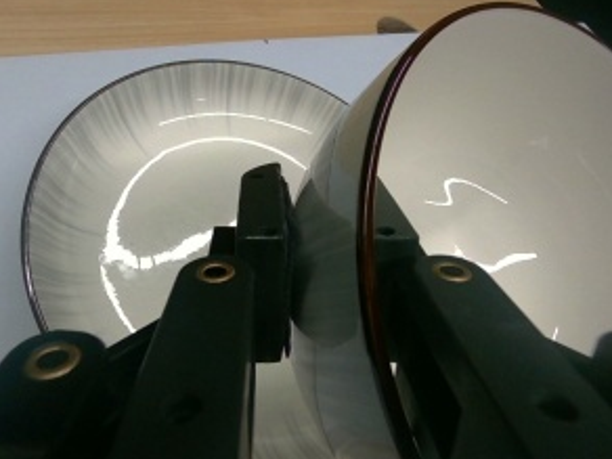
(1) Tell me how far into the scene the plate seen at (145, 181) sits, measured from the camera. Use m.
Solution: approx. 0.200 metres
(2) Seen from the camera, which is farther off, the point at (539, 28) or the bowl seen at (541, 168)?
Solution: the bowl seen at (541, 168)
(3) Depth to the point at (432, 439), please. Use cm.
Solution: approx. 6.2 centimetres
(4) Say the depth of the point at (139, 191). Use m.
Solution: approx. 0.197 metres
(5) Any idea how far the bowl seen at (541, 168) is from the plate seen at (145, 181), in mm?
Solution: approx. 155 millimetres
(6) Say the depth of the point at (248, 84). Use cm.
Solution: approx. 22.3 centimetres
